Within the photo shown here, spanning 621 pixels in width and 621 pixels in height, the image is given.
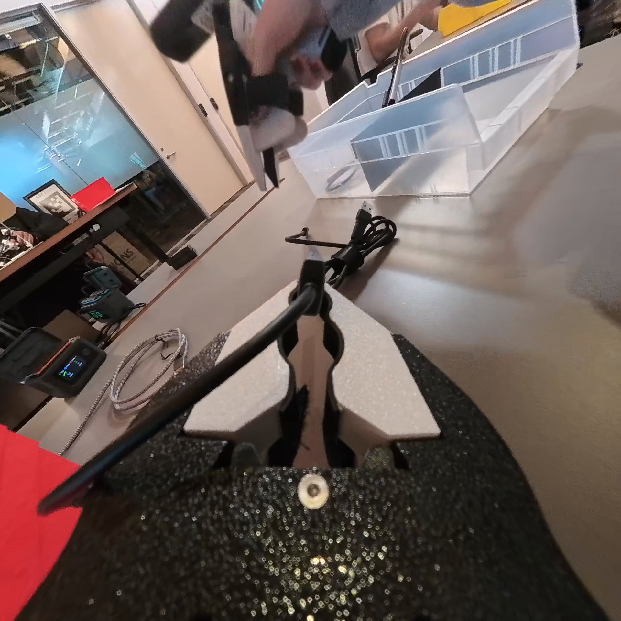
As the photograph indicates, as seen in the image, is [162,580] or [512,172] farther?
[512,172]

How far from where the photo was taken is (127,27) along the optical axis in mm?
3086

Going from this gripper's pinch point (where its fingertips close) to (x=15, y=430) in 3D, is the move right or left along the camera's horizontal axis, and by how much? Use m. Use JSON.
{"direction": "left", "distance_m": 0.488}

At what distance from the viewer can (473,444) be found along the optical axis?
0.062 m

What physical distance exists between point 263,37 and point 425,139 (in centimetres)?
17.4

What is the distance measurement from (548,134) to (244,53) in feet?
1.067

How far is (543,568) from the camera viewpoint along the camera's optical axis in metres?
0.044

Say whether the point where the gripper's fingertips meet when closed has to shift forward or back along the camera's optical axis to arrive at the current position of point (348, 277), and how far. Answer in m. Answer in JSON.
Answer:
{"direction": "forward", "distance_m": 0.118}

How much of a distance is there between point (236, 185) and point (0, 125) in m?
2.573

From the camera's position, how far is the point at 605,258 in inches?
6.50

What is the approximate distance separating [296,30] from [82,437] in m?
0.460

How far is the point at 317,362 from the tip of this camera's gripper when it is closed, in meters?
0.084

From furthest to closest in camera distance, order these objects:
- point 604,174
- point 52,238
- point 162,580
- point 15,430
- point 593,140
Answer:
point 52,238
point 15,430
point 593,140
point 604,174
point 162,580

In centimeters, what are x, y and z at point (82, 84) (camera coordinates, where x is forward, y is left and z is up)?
(288.9, 253.0, 250.2)

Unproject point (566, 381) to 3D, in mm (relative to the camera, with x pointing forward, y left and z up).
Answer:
(132, -130, -36)

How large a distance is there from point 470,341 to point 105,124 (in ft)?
14.527

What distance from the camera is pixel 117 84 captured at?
3.070m

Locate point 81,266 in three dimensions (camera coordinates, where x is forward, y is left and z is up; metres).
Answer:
(1.376, 1.212, 0.233)

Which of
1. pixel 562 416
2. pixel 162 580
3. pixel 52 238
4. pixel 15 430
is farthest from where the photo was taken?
pixel 52 238

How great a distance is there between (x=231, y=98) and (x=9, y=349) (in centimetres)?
43.4

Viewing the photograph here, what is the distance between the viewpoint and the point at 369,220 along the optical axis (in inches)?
10.76

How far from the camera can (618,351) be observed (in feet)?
0.430

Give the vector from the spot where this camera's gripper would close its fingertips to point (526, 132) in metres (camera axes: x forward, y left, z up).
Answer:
(0.154, -0.253, 0.194)

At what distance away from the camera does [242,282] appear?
0.375 meters

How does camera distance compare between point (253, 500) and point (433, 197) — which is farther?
point (433, 197)

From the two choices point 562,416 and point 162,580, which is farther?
point 562,416

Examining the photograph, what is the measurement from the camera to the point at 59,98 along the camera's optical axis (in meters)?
2.768
